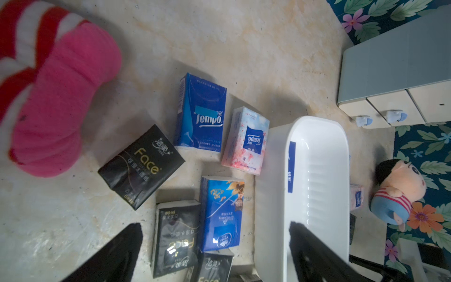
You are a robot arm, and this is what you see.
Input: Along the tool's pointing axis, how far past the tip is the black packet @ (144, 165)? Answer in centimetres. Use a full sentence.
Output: Only counting the approach direction, the black packet @ (144, 165) is forward of the fingertip plane by 5.8 centimetres.
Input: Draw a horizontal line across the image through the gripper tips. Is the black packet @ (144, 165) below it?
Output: No.
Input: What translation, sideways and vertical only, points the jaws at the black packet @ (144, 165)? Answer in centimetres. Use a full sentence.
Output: Aiming the tool tip at the black packet @ (144, 165) without moving forward requires 6.8 centimetres to the left and 0.5 centimetres up.
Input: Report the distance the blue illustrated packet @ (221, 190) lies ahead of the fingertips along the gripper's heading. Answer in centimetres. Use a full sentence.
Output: Only counting the approach direction, the blue illustrated packet @ (221, 190) is forward of the fingertip plane by 7.5 centimetres.
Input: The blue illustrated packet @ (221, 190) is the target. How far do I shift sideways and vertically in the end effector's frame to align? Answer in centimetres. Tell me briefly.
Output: It's 0.3 centimetres to the right and 4.0 centimetres down.
